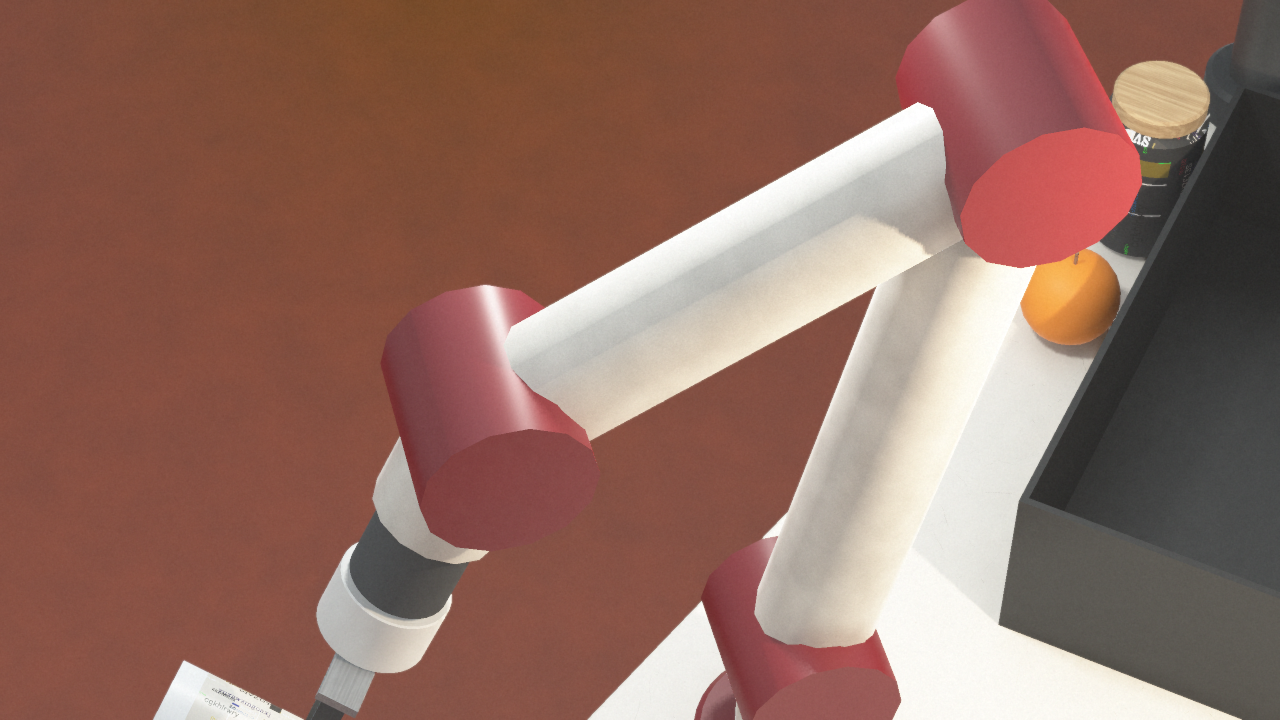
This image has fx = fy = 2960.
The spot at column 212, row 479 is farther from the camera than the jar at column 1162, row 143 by 0.8 metres.
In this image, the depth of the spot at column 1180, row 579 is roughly 1.7 metres.
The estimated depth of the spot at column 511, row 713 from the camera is 2.6 metres.
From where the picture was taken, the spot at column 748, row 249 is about 1.4 metres away.
